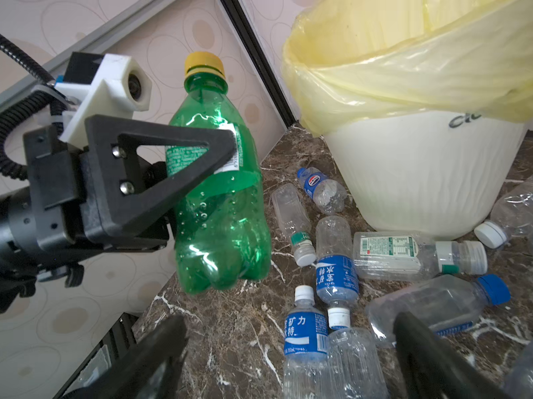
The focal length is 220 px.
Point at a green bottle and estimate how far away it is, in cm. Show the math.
Position in the image: (220, 193)
Edge pixels: (210, 53), (225, 289)
Size in pixels = sqrt((225 - 210)**2 + (289 - 53)**2) = 236 px
Actual size ~ 15.4 cm
Depth = focal length * actual size / size in pixels = 220 * 15.4 / 236 = 14.4 cm
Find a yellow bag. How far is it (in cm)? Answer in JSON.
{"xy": [403, 62], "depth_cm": 15.3}
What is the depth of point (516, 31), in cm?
13.9
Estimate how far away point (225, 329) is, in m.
0.428
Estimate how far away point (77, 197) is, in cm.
11.1
